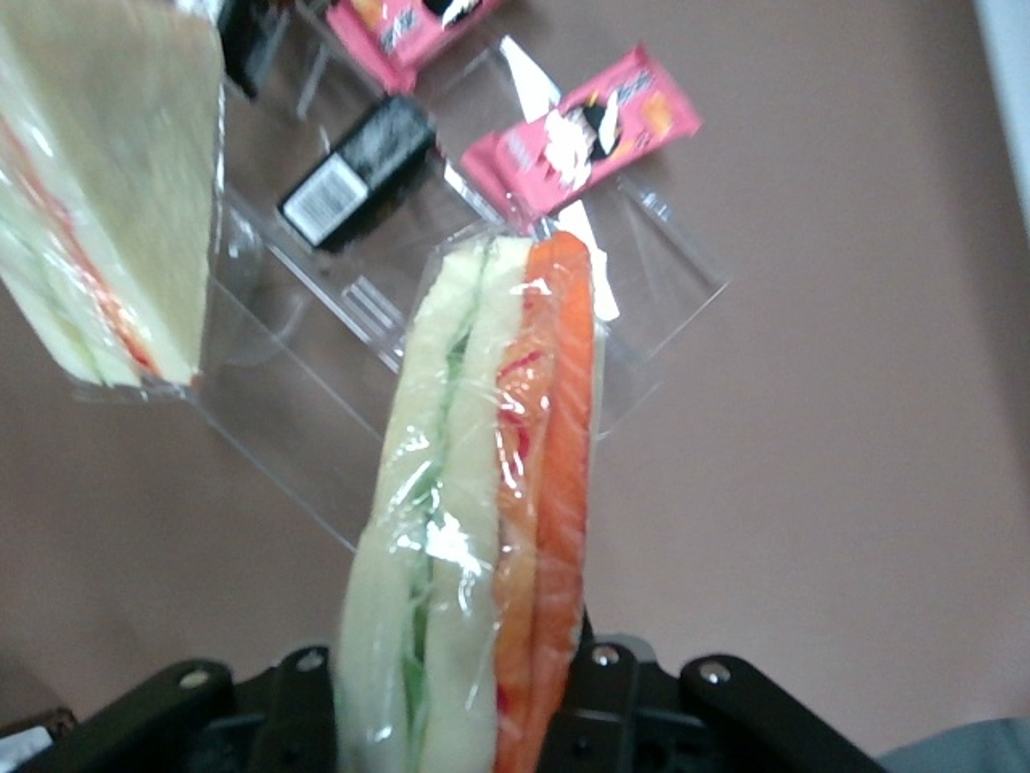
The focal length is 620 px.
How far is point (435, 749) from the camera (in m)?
0.096
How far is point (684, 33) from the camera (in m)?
0.397
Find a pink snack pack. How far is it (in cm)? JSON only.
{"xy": [531, 168], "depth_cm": 33.9}
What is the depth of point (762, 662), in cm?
45.4
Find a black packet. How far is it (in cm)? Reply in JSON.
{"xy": [377, 165], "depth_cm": 26.0}
